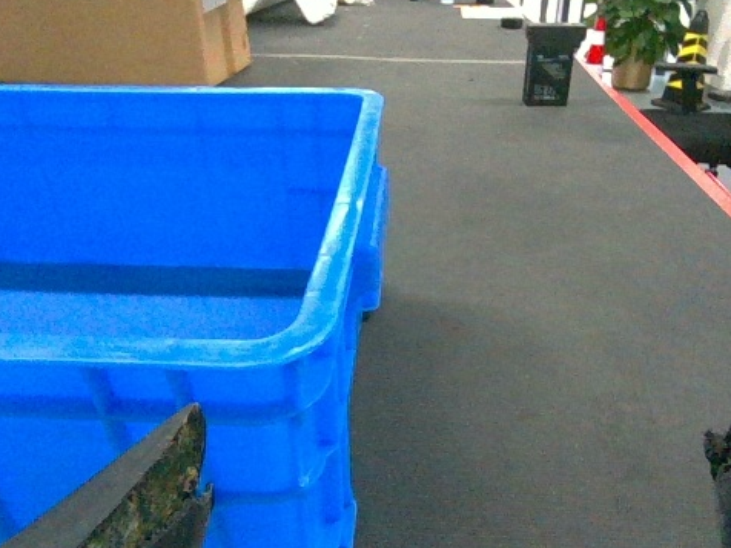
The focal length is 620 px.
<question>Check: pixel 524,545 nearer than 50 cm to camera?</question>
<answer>Yep.</answer>
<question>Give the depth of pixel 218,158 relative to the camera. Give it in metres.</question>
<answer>I'd estimate 0.496 m.</answer>
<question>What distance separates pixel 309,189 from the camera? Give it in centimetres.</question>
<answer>The depth is 50.4 cm.</answer>
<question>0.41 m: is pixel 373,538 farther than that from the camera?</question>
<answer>Nope.</answer>
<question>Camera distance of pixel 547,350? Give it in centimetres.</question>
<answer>46.5 cm or so.</answer>
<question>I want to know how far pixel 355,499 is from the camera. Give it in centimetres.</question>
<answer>34.5 cm.</answer>
